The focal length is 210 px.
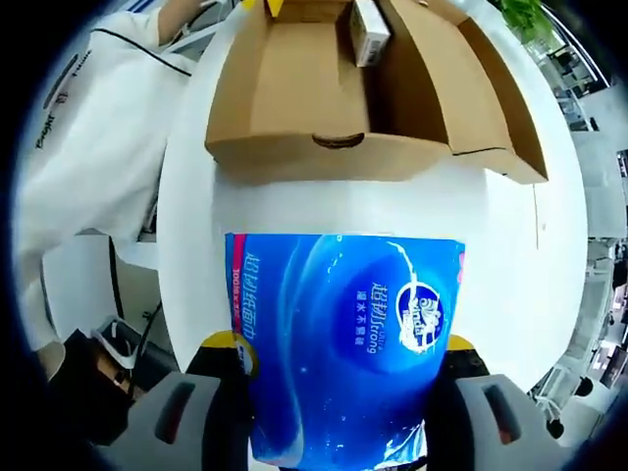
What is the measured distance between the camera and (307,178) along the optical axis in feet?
0.601

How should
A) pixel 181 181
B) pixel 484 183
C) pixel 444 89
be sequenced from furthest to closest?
pixel 484 183, pixel 181 181, pixel 444 89

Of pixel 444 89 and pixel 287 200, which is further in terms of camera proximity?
pixel 287 200

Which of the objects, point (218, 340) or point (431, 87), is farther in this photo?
point (431, 87)

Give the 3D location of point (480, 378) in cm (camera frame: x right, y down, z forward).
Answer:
(5.6, 5.1, 4.8)

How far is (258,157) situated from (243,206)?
7.8cm

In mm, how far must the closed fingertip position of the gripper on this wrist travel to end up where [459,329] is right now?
190

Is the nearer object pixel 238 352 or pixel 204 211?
pixel 238 352

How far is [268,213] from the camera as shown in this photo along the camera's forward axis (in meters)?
0.190

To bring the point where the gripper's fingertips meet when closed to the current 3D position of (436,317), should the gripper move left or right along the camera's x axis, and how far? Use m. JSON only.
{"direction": "right", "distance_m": 0.024}

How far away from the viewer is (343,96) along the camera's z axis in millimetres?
193

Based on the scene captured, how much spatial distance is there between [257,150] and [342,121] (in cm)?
12.2

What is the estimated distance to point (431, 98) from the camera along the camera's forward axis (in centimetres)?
11.5

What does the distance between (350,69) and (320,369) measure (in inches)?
11.49

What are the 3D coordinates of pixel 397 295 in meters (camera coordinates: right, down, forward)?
(0.021, 0.018, 0.061)

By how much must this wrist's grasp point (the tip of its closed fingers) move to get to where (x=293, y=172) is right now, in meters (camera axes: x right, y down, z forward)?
(-0.041, -0.111, 0.035)

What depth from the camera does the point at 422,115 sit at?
0.131 meters

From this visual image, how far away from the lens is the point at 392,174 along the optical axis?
0.174 meters

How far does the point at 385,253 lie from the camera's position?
0.208 ft

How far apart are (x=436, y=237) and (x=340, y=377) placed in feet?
0.643

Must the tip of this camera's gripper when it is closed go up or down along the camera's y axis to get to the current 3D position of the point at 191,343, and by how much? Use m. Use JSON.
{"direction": "down", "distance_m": 0.067}

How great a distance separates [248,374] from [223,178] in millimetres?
186

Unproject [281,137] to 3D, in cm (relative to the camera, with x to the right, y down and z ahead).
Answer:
(-2.6, -5.5, 10.0)

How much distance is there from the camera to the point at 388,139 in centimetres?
10.4

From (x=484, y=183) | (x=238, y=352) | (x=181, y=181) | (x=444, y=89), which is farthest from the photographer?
(x=484, y=183)

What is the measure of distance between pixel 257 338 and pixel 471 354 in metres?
0.089

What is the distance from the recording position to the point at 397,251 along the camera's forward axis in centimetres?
6.3
